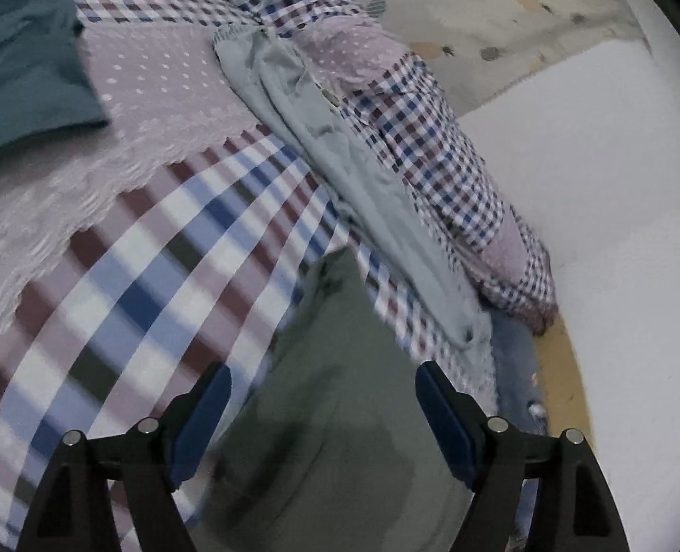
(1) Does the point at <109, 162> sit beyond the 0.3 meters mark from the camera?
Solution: no
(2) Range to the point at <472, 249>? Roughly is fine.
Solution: 0.98 meters
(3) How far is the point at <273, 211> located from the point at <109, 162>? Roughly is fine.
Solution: 0.17 meters
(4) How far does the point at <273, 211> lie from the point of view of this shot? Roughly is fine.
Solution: 0.28 meters
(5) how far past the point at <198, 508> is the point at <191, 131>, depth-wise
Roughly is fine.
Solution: 0.11 meters
